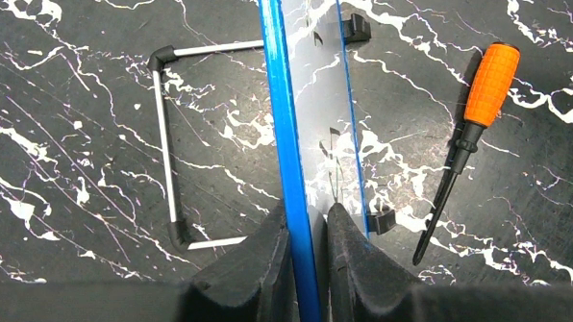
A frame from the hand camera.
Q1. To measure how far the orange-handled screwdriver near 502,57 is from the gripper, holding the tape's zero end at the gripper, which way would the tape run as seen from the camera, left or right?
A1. Right

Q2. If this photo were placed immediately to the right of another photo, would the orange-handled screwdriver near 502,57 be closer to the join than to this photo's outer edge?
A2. No

